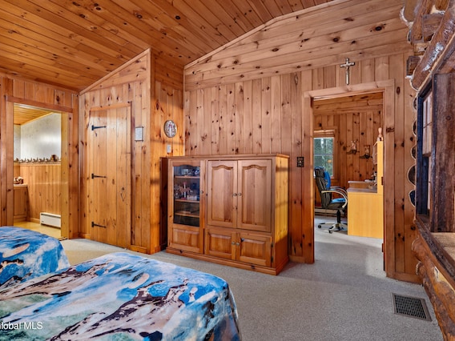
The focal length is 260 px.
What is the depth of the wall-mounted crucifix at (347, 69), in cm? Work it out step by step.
Edges: (352, 61), (345, 85)
True size ≈ 27.3 cm
Size in pixels = sqrt((352 - 345)^2 + (85 - 61)^2) = 25 px
Distance from the camera = focal length * true size / size in pixels = 260 * 27.3 / 25 = 283.9 cm
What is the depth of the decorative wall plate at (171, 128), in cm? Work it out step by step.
Edges: (170, 119), (170, 138)
True size ≈ 26.5 cm
Size in pixels = 138 - 119 = 19 px
Distance from the camera = focal length * true size / size in pixels = 260 * 26.5 / 19 = 362.6 cm
